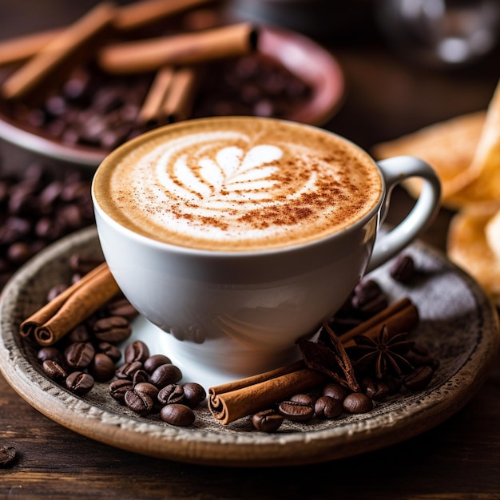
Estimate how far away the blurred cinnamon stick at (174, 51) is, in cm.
65.1
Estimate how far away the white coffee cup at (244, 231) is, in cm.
41.0
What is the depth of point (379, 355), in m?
0.431
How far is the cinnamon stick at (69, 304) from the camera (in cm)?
45.0
